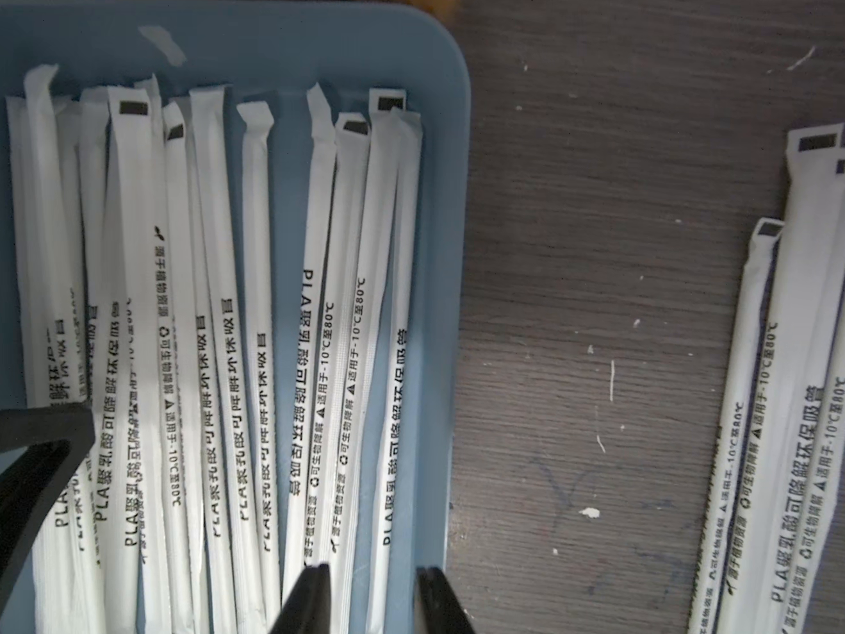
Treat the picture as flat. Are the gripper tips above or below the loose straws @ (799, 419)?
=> Below.
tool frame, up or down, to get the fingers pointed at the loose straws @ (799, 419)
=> Down.
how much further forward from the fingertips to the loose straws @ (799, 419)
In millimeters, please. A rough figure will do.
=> Approx. 86 mm.
